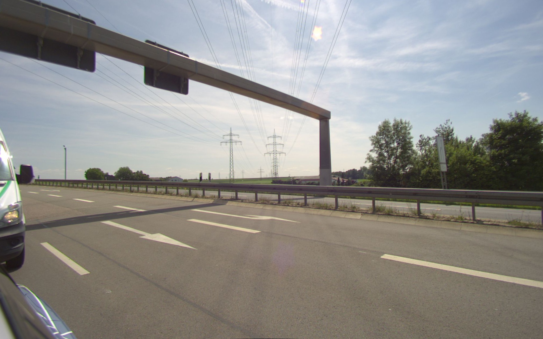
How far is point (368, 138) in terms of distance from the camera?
39085mm

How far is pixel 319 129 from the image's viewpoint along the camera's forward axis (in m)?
22.6

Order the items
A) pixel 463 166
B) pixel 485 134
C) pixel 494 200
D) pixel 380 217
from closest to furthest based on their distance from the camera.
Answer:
pixel 494 200 < pixel 380 217 < pixel 463 166 < pixel 485 134

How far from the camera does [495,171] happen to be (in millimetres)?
29923

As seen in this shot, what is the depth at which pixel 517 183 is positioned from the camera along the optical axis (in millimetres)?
29525

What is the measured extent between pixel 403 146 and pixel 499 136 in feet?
32.2

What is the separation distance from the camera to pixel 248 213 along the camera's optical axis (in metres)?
9.85

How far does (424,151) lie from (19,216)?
37.9 m

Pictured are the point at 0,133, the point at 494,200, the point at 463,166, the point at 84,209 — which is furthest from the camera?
the point at 463,166

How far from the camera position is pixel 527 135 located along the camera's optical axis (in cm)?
3067

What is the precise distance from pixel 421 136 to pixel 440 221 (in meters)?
37.9

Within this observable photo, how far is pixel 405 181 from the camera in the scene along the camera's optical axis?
3463 cm

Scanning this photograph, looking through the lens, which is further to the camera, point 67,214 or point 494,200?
point 67,214

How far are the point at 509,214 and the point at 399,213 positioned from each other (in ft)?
18.8

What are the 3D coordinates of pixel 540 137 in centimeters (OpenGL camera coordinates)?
(2890, 320, -2991)

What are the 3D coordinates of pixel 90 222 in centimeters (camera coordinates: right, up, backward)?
(-543, -161, -867)

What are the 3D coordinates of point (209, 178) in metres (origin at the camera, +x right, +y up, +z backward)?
(-3.19, -0.52, -15.46)

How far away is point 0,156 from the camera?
4.84 meters

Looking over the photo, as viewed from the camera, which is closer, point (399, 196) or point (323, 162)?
point (399, 196)

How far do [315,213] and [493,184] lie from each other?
29738mm

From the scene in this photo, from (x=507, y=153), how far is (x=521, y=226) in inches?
1221

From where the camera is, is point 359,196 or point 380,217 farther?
point 359,196

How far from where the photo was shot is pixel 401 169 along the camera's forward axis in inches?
1445
